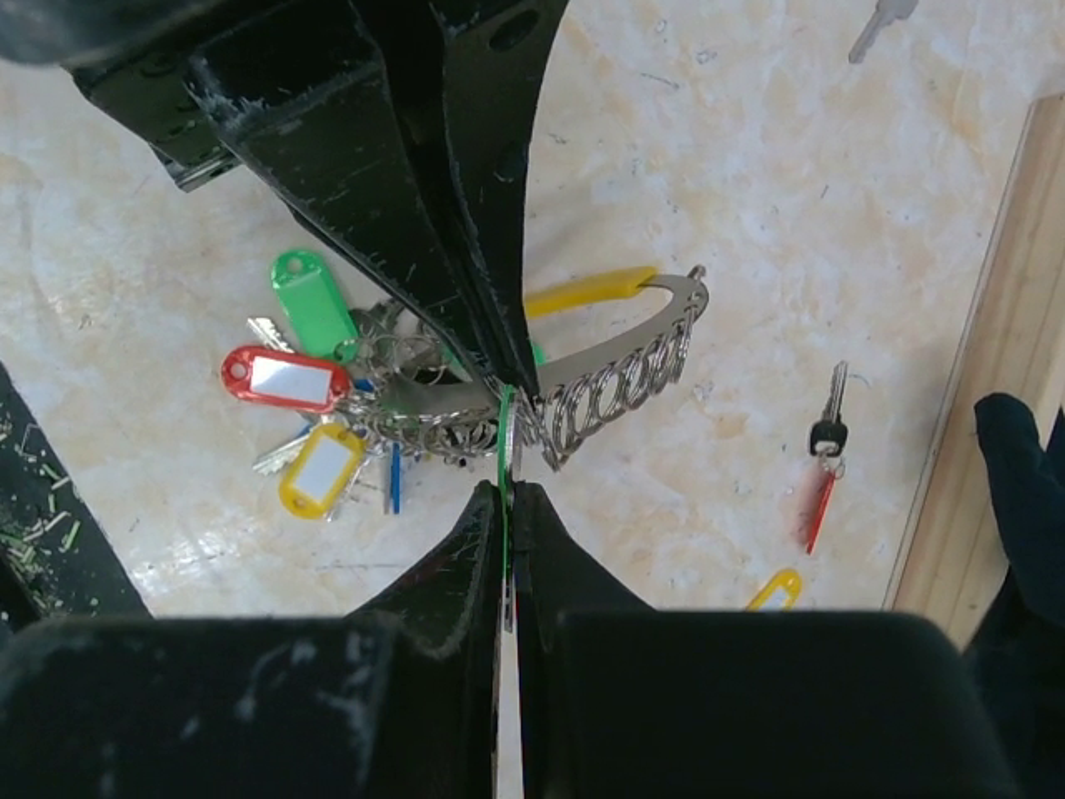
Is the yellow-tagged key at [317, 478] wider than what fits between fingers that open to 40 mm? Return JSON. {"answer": false}
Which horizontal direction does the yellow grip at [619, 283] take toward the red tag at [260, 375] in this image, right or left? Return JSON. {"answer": "left"}
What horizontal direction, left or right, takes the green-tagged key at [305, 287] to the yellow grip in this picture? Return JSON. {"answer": "right"}
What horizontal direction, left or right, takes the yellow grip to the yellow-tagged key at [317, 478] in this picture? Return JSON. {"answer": "left"}
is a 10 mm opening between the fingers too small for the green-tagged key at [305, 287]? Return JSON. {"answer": true}
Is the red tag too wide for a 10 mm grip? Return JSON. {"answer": true}
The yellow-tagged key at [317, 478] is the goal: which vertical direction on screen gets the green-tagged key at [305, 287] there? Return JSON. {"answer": "down"}
